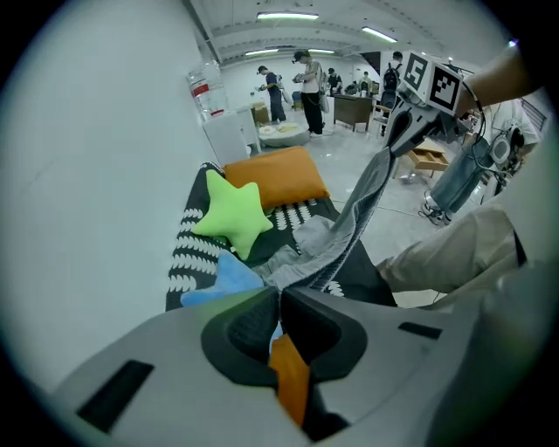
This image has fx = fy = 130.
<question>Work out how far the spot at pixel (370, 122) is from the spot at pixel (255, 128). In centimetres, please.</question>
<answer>277.7 cm.</answer>
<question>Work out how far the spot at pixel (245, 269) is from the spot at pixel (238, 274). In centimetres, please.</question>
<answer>4.1 cm.</answer>
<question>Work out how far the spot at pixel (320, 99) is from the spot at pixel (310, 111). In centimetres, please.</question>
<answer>31.3 cm.</answer>
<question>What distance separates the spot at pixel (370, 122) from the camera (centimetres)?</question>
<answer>240.6 cm.</answer>
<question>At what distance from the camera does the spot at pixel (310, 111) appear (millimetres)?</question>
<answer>2196 mm.</answer>
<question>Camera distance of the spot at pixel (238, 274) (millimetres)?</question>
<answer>343 mm.</answer>
